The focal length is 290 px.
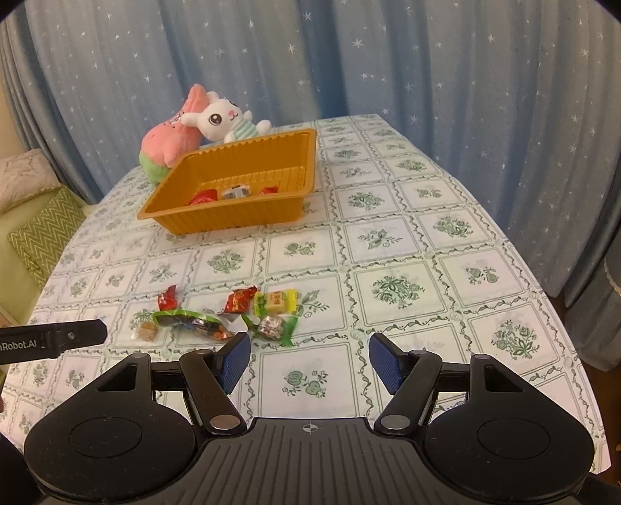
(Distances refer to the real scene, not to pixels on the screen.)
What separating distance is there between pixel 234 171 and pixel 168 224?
0.590 ft

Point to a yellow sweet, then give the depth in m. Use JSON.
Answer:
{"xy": [276, 301], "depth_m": 0.292}

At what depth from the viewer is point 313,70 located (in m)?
0.648

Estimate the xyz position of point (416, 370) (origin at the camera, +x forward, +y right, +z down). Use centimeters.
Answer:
(8.0, 3.2, 3.1)

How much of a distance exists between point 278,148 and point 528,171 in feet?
2.947

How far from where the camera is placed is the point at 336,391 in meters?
0.224

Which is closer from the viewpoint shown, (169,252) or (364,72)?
(169,252)

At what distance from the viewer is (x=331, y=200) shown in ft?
1.393

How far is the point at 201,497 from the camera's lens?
0.035m

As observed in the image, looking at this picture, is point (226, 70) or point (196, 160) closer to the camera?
point (196, 160)

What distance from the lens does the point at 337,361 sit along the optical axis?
244mm

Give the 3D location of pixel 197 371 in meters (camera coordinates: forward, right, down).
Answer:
(0.079, -0.034, 0.031)

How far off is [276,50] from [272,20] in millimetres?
92

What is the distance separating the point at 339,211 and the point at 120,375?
0.365 meters

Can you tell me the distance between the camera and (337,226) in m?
0.379

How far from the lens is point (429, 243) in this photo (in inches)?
12.88

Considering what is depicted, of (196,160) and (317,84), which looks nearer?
(196,160)

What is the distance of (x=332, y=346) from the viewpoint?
25.6cm
